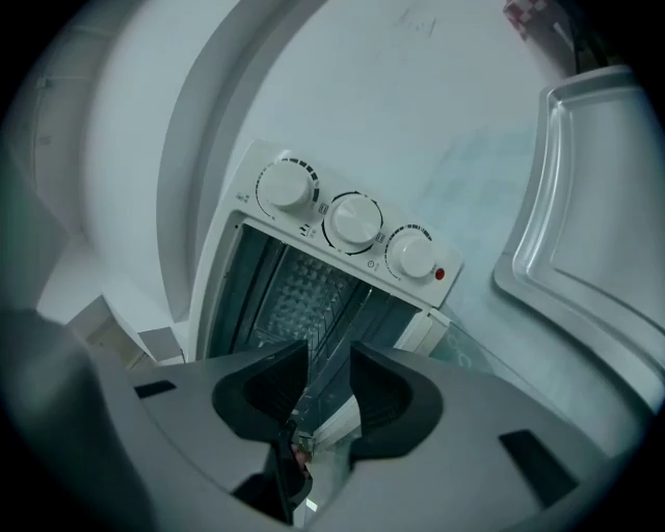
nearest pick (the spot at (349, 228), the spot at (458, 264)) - the spot at (349, 228)
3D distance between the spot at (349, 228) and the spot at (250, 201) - 3.3 inches
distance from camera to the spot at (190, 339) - 5.0 inches
